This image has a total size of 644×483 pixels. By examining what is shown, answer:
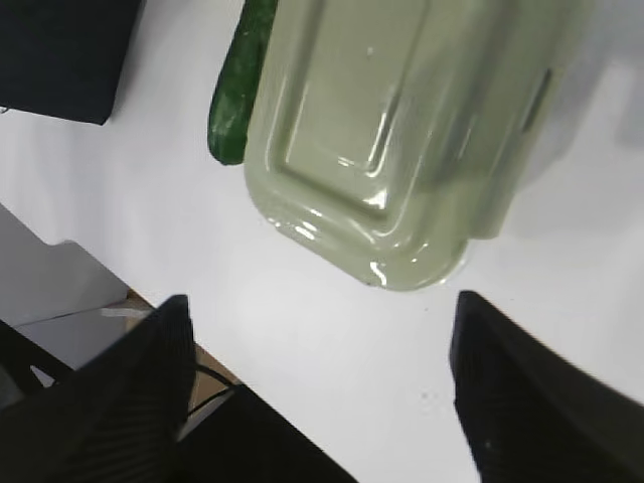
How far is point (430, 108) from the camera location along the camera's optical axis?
0.15m

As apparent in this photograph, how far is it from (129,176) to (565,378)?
347mm

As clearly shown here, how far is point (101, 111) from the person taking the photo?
1.196 feet

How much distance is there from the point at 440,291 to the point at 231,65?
14.2cm

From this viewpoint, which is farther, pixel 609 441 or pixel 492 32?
pixel 492 32

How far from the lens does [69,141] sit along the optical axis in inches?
16.68

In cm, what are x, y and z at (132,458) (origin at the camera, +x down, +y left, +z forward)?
(4.0, 3.3, 8.5)

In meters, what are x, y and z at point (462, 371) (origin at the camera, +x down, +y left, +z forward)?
(0.033, -0.031, 0.110)

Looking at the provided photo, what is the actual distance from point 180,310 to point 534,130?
0.361 feet

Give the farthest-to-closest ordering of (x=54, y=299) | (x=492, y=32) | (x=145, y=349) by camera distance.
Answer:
(x=54, y=299)
(x=492, y=32)
(x=145, y=349)

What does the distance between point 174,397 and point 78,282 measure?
66.02 inches

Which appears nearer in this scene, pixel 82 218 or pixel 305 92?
pixel 305 92

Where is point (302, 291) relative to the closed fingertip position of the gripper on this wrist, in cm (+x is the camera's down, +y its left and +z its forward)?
(1.2, 1.1, 14.6)

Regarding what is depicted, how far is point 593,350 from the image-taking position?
178 mm

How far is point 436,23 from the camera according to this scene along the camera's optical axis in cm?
14.6

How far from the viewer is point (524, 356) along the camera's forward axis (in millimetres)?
88

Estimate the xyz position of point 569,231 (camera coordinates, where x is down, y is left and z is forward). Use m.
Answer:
(0.003, -0.089, 0.180)

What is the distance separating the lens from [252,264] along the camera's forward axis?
291 millimetres

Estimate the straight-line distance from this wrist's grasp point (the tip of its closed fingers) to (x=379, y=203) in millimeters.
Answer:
55

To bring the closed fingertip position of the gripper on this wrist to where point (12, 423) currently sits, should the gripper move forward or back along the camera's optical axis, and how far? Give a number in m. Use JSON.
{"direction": "back", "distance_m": 0.053}

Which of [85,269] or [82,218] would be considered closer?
[82,218]

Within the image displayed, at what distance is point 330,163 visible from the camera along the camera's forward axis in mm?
174

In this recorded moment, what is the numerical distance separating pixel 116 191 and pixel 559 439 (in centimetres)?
37.1

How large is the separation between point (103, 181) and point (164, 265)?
100mm

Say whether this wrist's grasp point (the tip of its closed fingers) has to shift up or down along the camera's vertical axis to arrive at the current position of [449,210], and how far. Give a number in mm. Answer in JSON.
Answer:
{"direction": "up", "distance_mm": 29}

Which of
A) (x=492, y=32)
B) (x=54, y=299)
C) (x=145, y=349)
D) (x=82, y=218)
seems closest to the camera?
(x=145, y=349)

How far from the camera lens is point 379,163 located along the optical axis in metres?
0.16
